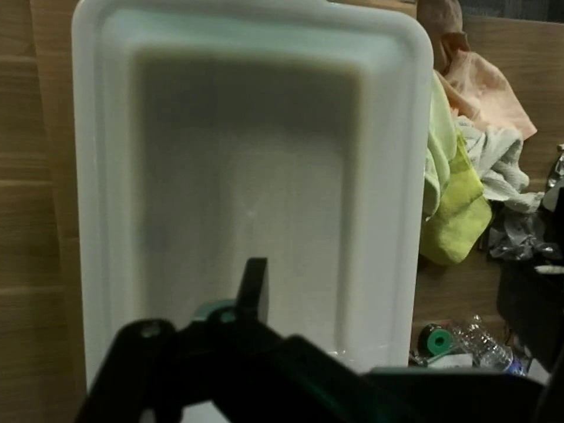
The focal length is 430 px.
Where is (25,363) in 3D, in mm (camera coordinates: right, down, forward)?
(-399, 239, 695)

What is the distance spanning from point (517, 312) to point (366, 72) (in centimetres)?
32.4

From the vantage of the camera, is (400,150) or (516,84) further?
(516,84)

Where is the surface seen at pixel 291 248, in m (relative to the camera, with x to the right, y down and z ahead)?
(0.010, 0.039, 0.445)

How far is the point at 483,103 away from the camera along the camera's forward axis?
0.723 m

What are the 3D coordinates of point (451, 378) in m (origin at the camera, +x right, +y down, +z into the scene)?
(0.037, 0.036, 0.092)

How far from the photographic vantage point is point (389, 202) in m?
0.391

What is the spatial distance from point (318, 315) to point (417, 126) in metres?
0.224

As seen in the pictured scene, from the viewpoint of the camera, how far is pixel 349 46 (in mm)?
388

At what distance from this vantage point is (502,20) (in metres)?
0.725

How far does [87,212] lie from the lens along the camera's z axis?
29.1 centimetres

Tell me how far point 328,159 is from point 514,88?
1.672 ft

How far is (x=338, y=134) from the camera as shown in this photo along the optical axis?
17.01 inches

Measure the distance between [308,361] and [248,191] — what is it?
0.343 metres

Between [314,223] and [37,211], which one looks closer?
[314,223]

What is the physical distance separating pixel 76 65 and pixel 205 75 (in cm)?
12.7

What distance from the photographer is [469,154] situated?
650 millimetres

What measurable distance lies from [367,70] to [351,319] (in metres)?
0.258

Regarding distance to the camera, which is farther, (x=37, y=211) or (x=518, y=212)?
(x=518, y=212)

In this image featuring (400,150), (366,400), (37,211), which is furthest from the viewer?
(37,211)

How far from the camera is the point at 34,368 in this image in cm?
69.9

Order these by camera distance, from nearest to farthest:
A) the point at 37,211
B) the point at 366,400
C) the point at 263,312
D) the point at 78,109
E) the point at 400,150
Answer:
the point at 366,400, the point at 263,312, the point at 78,109, the point at 400,150, the point at 37,211

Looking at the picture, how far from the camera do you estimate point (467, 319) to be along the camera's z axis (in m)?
0.799
